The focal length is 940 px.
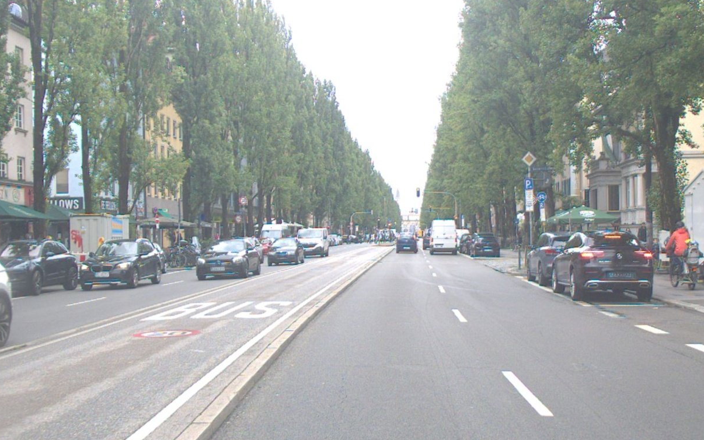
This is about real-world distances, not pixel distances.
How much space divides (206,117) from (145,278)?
43.3 m

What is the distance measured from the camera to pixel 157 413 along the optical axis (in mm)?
7643

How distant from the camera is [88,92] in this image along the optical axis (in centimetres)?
4243

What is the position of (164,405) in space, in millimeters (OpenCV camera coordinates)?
(-1572, 1491, 7948)

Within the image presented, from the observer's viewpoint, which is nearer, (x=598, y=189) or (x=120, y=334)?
(x=120, y=334)

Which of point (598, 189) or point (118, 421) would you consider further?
point (598, 189)

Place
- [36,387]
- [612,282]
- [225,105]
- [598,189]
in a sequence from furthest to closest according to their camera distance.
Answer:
1. [225,105]
2. [598,189]
3. [612,282]
4. [36,387]

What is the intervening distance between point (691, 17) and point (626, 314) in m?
8.17

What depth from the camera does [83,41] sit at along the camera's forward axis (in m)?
44.1

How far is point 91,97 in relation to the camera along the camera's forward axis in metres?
45.6

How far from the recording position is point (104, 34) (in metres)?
52.0

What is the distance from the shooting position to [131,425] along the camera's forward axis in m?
7.21

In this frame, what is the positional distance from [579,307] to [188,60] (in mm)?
53795

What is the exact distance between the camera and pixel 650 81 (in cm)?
2710

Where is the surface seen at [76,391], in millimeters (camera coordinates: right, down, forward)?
(-2545, 1519, 8772)

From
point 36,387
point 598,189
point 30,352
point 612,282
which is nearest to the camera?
point 36,387

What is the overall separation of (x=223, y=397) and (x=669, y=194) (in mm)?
28224

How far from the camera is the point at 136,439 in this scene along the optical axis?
262 inches

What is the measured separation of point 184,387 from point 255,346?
10.4 ft

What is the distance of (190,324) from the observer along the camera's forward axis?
15.5 meters

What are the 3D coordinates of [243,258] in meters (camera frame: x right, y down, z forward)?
(-4.07, 1.37, 35.30)

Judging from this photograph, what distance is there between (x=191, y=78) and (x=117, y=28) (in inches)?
805

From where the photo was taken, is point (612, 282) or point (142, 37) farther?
point (142, 37)
